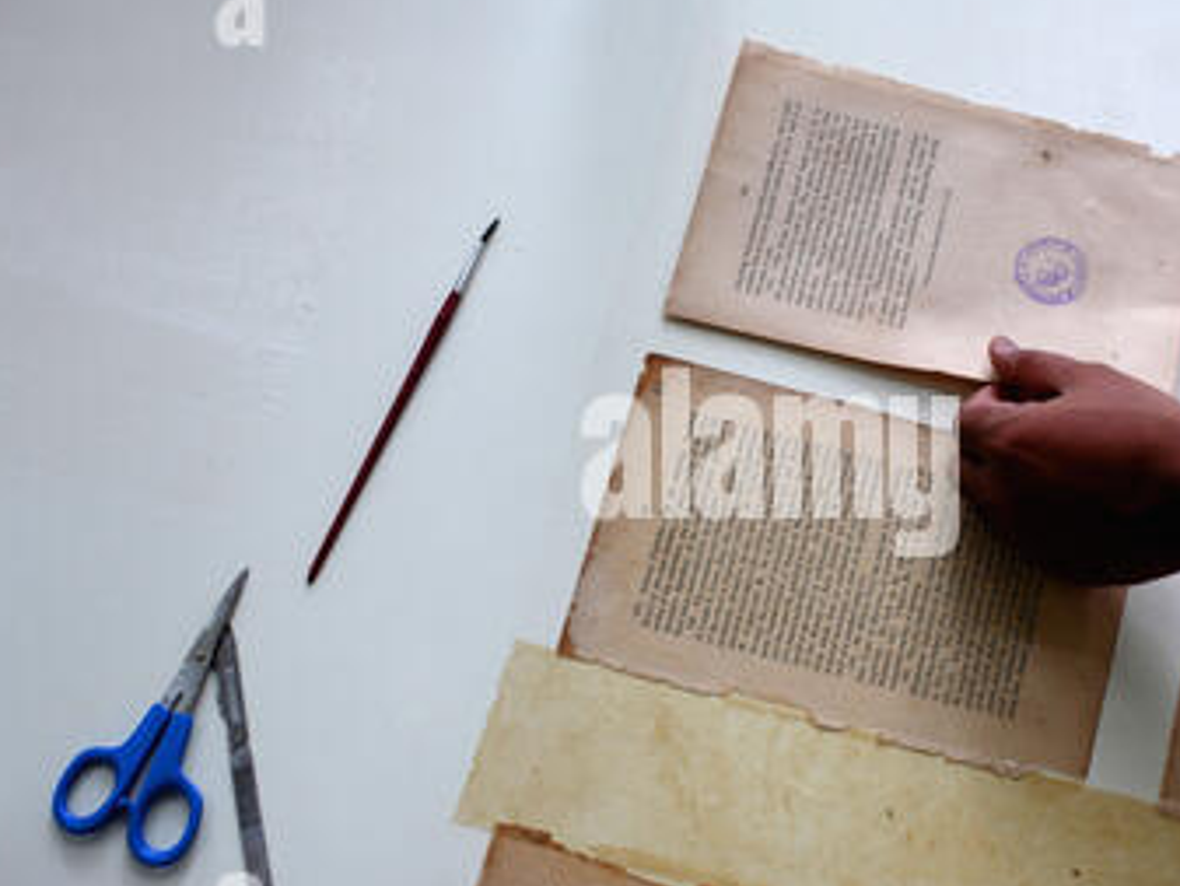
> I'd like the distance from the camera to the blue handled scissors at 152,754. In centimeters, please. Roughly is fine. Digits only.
62
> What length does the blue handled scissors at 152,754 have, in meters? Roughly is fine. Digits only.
0.12
